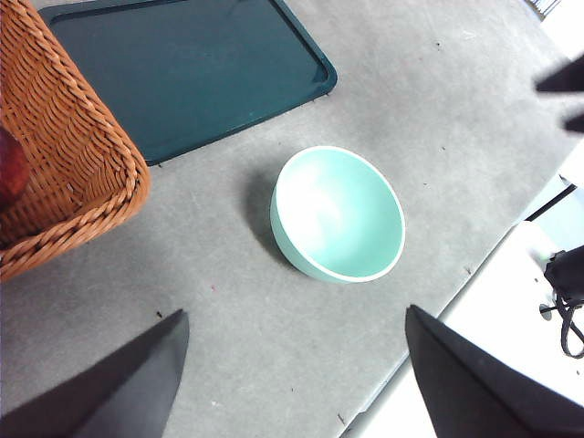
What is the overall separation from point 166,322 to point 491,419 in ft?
0.260

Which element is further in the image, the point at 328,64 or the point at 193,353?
the point at 328,64

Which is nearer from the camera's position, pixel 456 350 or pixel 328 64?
pixel 456 350

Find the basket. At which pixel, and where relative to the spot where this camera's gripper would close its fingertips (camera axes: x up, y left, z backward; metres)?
(64, 155), offset (0.074, 0.165, -0.168)

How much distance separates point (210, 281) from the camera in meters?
0.321

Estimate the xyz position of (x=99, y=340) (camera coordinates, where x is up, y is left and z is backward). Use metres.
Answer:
(-0.080, 0.131, -0.273)

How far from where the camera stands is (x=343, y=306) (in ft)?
1.198

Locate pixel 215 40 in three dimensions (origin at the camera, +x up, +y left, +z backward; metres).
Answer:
(0.182, 0.084, -0.422)

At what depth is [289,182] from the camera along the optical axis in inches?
14.66

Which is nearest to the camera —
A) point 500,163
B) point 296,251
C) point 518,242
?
point 296,251

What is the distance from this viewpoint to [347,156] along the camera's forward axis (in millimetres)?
369

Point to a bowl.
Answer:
(338,214)

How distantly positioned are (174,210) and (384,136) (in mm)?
263

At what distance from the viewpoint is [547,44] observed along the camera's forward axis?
2.603ft

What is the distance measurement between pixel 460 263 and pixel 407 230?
7.1 centimetres

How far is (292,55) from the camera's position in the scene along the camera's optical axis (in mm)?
462

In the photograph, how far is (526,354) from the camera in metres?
0.434

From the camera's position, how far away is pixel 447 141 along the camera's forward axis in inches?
20.75

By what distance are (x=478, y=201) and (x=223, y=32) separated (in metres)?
0.351
